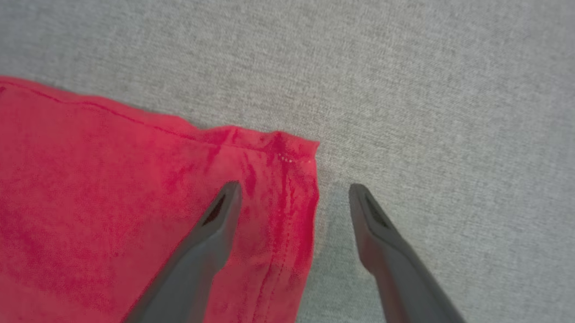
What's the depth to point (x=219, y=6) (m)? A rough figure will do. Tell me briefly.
Point (x=219, y=6) has a depth from the camera of 0.12 m.
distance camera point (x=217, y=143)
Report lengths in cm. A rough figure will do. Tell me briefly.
The distance from the camera to point (x=217, y=143) is 11 cm.
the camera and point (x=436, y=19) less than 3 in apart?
No.
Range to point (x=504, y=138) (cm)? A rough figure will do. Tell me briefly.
Seen from the camera, point (x=504, y=138) lies at a depth of 13 cm.
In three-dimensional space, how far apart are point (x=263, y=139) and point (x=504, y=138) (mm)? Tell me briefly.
As the crow flies, point (x=263, y=139) to point (x=504, y=138) is 120 mm.
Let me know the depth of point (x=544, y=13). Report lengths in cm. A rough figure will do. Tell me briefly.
Looking through the camera, point (x=544, y=13) is about 14 cm away.
